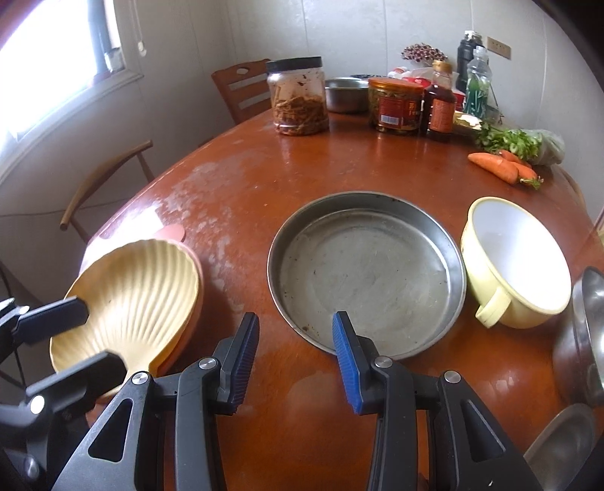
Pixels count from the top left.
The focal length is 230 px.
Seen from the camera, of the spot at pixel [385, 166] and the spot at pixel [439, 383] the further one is the spot at pixel [385, 166].
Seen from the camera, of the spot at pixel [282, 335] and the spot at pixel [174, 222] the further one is the spot at pixel [174, 222].
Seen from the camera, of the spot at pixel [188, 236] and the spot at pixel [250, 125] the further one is the spot at pixel [250, 125].
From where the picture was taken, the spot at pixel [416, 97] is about 0.280 meters away.
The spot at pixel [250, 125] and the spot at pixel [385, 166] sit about 0.315 meters from each other.
